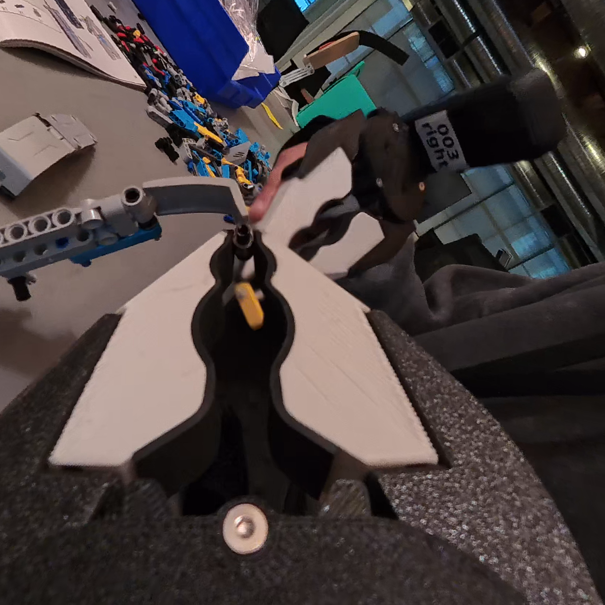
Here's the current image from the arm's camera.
Would the point at (584, 377) be farther from the viewpoint than the point at (345, 331)? -> yes
distance from camera to the point at (293, 489) (cm)? -> 28.1
What's the z-distance of the point at (450, 155) from the camera (cm)? -> 25.5
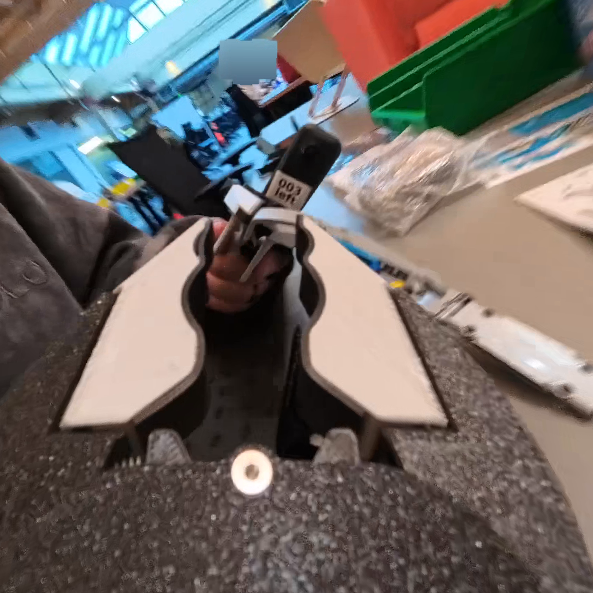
Would the point at (196, 205) be farther from the viewpoint than the point at (498, 134)? -> yes
distance from camera to the point at (130, 185) (cm)? -> 380.6
What's the z-distance of the point at (13, 68) from the camera (cm)? -> 371.8
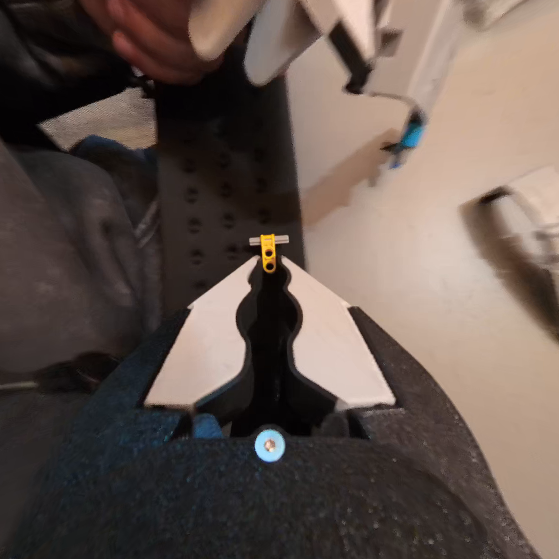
Would the point at (41, 155) be farther from the viewpoint than the point at (330, 344)? -> yes
distance from camera to the point at (419, 48) (cm)? -> 7.6
What's the z-distance of the point at (103, 52) from the camera (cm)? -> 17.0
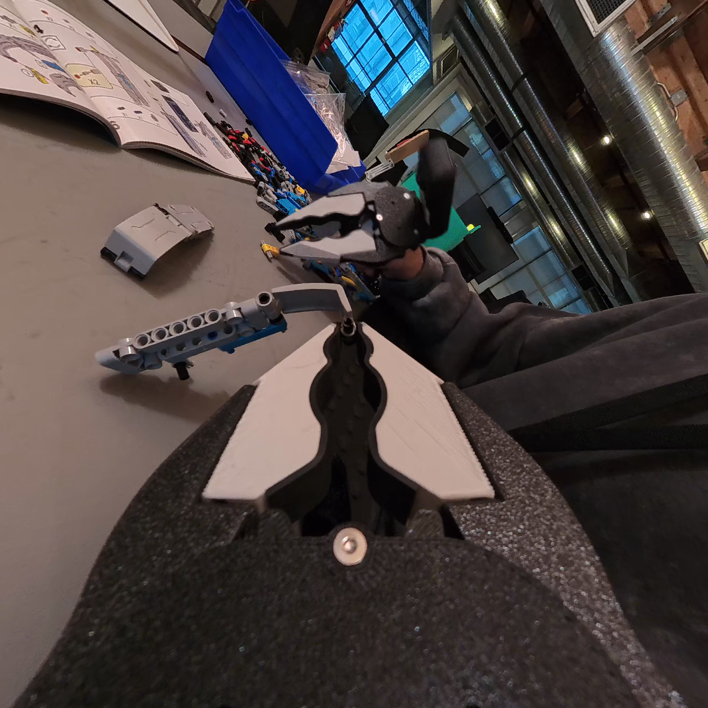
Would the point at (134, 432) be farther from the viewpoint than the point at (268, 502)? -> yes
distance from camera to the point at (544, 146) (cm)? -> 447.2
What's the z-distance of the point at (465, 431) from the camera (cm)? -> 7.9
